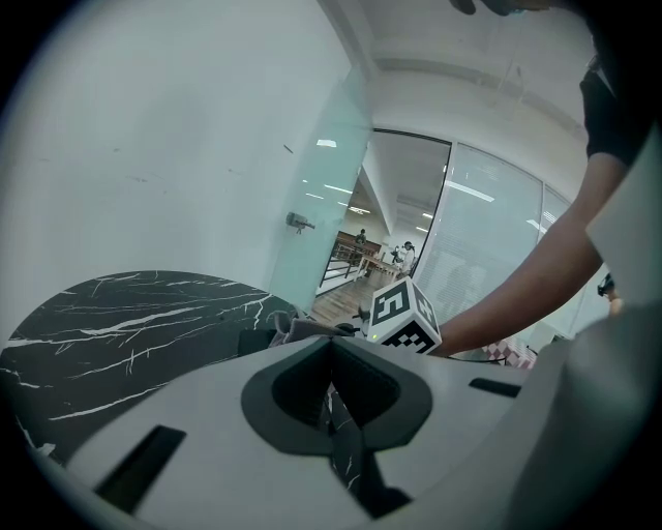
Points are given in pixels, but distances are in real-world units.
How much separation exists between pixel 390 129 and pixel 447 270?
1.601m

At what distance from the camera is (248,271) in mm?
918

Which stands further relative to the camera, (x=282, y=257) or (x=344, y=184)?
(x=344, y=184)

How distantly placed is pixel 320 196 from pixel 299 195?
0.231 metres

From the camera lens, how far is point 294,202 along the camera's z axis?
3.342 ft

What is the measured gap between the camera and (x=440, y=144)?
1.173 m

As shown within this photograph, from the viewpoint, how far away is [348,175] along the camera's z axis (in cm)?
141.2

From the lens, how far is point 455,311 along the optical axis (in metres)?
1.218

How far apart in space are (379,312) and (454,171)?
174.0 centimetres

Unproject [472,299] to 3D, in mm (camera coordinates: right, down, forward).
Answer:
(1340, 348, 1150)

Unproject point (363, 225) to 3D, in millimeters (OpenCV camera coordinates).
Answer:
(754, -843, 3389)

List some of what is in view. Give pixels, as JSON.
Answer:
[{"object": "cloth", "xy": [302, 329]}]

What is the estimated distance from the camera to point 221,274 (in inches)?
30.13

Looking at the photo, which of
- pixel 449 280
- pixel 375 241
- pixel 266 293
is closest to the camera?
pixel 266 293

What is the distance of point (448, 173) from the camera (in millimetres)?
1154

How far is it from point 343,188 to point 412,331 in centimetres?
152.8

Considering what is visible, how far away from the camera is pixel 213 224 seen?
0.639 meters

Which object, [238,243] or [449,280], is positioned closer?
[238,243]
